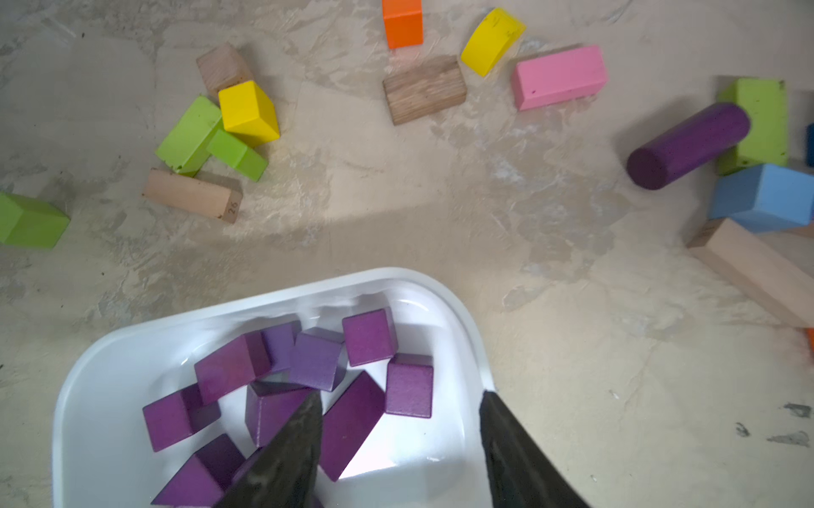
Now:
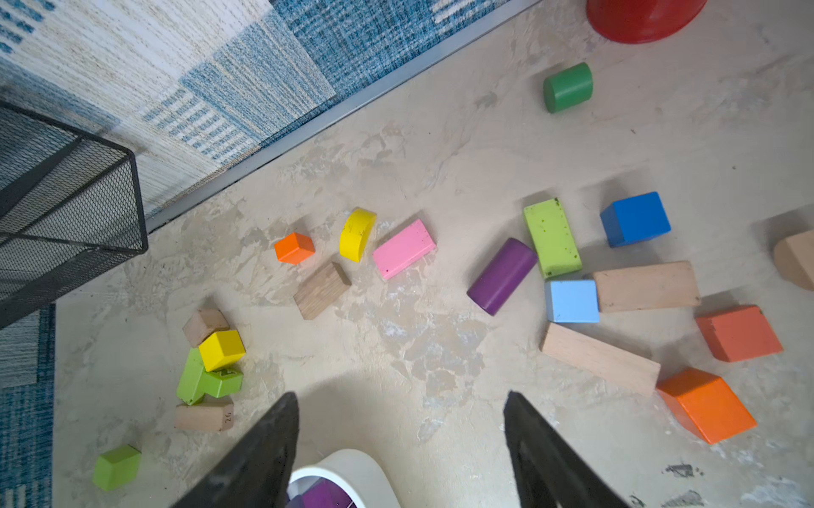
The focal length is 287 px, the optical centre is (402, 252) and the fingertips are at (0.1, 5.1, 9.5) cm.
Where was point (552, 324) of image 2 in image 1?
[727, 220]
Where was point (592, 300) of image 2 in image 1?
[804, 202]
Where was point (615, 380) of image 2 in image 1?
[773, 303]
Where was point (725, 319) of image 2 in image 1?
out of view
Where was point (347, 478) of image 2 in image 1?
[446, 300]
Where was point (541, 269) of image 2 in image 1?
[730, 158]
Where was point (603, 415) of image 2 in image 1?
[736, 336]
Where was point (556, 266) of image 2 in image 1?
[756, 157]
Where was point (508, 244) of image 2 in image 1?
[724, 106]
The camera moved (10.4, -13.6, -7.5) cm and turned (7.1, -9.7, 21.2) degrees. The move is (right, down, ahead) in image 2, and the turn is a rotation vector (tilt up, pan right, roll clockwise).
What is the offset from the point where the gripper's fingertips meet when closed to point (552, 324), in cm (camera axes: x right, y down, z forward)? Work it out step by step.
In image 1: (727, 220)
Lens distortion: small
Without the rotation = (727, 220) rotated by (-7.1, 9.7, -21.2) degrees = (810, 103)
Disparity in x = 810 − 552 = 258 px
Pixels from centre = 810 − 402 = 408 px
Depth = (focal length × move right − pixels from centre × move ahead) ÷ disparity = (287 × 10.4 − 408 × (-7.5)) ÷ 258 = (2984.8 − (-3060)) ÷ 258 = 6044.8 ÷ 258 = 23.4 cm
Right of the camera ≈ 12.3 cm
Down from the camera ≈ 5.6 cm
From the fingertips = (right, down, depth) − fingertips = (12.3, 5.6, 23.4) − (0.1, 5.1, 9.5) = (12.2, 0.5, 13.9) cm
Would closing now pinch that exact spot? no
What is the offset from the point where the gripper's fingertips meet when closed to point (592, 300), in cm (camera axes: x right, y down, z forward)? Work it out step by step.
In image 1: (804, 202)
Lens distortion: small
Without the rotation = (804, 202) rotated by (-7.1, 9.7, -21.2) degrees = (905, 42)
Disparity in x = 905 − 592 = 313 px
Pixels from centre = 905 − 402 = 503 px
Depth = (focal length × move right − pixels from centre × move ahead) ÷ disparity = (287 × 10.4 − 503 × (-7.5)) ÷ 313 = (2984.8 − (-3772.5)) ÷ 313 = 6757.3 ÷ 313 = 21.6 cm
Right of the camera ≈ 14.4 cm
Down from the camera ≈ 3.4 cm
From the fingertips = (right, down, depth) − fingertips = (14.4, 3.4, 21.6) − (0.1, 5.1, 9.5) = (14.3, -1.7, 12.1) cm
Would closing now pinch that exact spot? no
